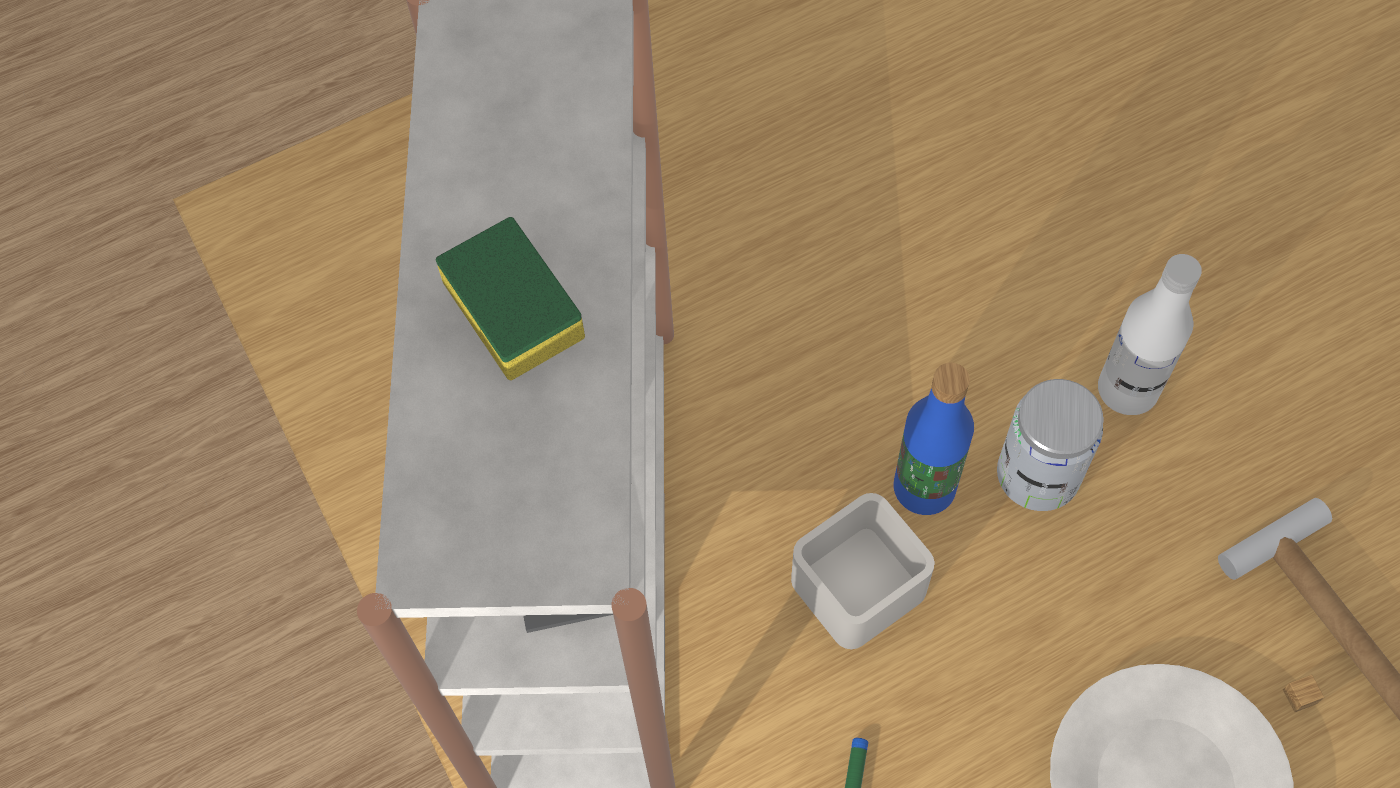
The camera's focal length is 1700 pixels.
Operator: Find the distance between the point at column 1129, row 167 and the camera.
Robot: 1.77 m
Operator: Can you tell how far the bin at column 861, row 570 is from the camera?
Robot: 1.59 m
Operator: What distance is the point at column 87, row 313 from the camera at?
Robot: 2.59 m
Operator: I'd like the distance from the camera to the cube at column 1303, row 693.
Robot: 1.51 m
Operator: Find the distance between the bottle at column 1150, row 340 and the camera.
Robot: 1.52 m
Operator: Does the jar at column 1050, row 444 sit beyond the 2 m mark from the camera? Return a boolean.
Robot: false
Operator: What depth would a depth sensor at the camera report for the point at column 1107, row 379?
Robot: 1.63 m
